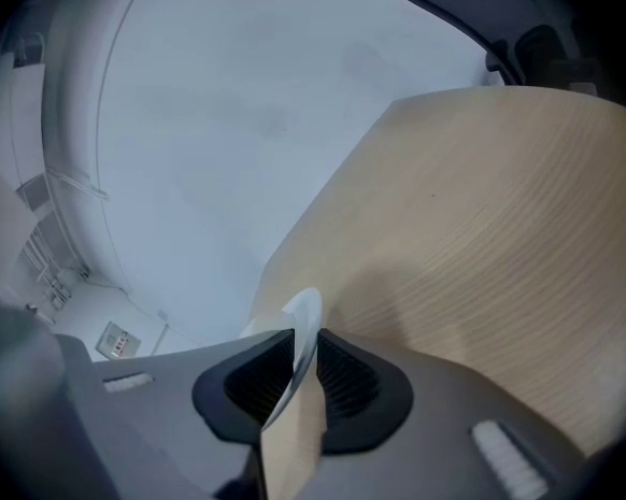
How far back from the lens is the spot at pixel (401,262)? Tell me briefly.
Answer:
In this image, the depth of the spot at pixel (401,262) is roughly 16.6 cm.
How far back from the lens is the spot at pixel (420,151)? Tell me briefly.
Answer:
In this image, the depth of the spot at pixel (420,151) is roughly 20.9 cm.
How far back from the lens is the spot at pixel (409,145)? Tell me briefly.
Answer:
In this image, the depth of the spot at pixel (409,145) is roughly 24.0 cm.
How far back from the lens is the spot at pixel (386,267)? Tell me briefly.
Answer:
In this image, the depth of the spot at pixel (386,267) is roughly 18.2 cm.
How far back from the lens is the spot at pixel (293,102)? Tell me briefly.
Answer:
In this image, the depth of the spot at pixel (293,102) is roughly 43.0 cm.
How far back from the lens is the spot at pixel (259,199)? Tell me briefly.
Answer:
In this image, the depth of the spot at pixel (259,199) is roughly 65.2 cm.
